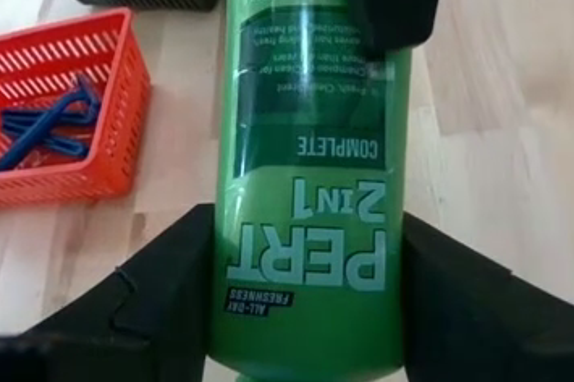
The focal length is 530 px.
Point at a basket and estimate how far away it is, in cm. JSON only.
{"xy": [8, 70], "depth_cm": 36.7}
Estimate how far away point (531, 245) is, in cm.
22.7
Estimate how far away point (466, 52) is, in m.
0.290
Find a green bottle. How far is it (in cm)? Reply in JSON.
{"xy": [306, 311], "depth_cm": 8.1}
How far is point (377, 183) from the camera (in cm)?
8.5
